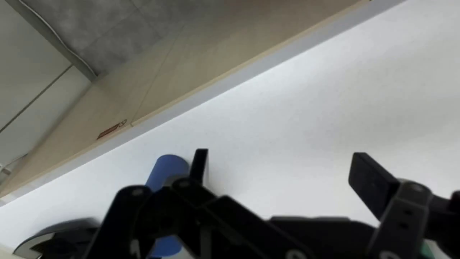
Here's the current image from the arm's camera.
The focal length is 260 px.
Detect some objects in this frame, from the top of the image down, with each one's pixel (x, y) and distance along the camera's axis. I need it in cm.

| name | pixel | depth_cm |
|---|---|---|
| blue cylinder | [166, 166] | 44.6 |
| black plastic object | [69, 240] | 61.7 |

